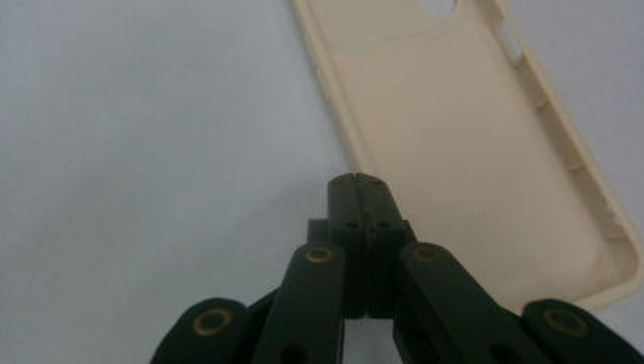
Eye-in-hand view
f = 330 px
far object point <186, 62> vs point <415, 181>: point <186, 62>
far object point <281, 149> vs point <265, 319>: point <281, 149>
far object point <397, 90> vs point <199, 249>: point <397, 90>
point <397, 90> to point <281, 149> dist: 5 cm
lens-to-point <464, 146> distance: 11 cm
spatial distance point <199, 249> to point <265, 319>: 5 cm
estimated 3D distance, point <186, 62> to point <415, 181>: 10 cm
